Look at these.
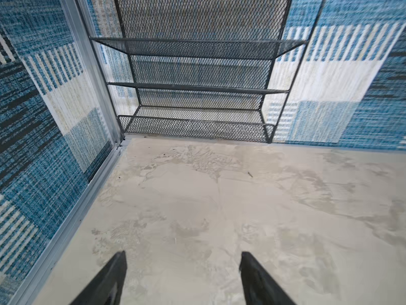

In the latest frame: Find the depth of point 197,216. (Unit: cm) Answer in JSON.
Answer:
{"value_cm": 32.6}
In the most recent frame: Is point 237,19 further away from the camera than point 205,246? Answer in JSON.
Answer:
{"value": true}
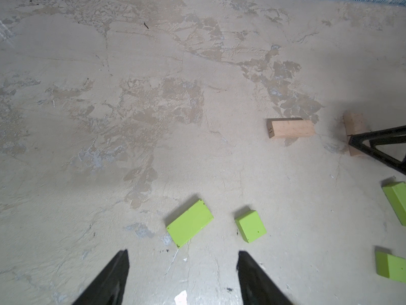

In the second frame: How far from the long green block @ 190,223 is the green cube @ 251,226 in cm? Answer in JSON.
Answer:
{"value_cm": 8.5}
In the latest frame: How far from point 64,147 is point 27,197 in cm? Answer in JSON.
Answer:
{"value_cm": 7.4}
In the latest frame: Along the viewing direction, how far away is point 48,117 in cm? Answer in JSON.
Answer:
{"value_cm": 23.3}
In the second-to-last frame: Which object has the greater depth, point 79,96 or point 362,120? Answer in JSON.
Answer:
{"value": "point 362,120"}
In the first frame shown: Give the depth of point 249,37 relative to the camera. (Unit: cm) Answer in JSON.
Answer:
{"value_cm": 36.8}
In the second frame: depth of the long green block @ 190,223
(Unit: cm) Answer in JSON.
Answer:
{"value_cm": 23.0}
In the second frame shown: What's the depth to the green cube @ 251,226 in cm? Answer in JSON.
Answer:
{"value_cm": 24.7}
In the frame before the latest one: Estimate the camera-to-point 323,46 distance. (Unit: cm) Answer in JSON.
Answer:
{"value_cm": 38.0}
